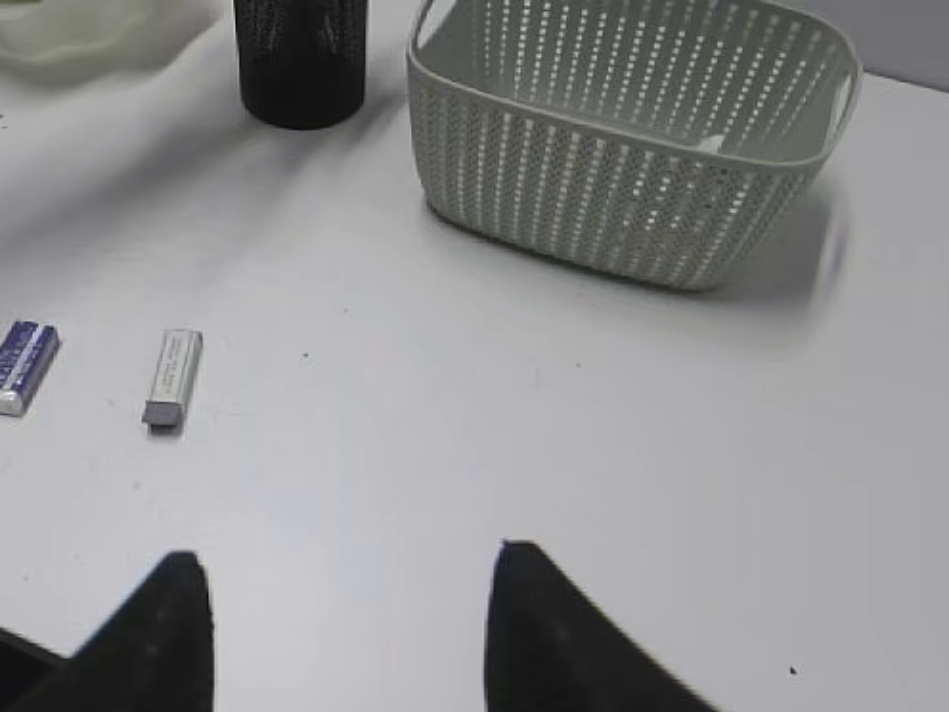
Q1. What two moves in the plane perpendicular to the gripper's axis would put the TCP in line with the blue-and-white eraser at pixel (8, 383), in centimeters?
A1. 14.7 to the left, then 8.2 down

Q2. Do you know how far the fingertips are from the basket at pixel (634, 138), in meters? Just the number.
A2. 0.342

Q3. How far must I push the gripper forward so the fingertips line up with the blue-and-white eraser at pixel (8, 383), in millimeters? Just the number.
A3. 289

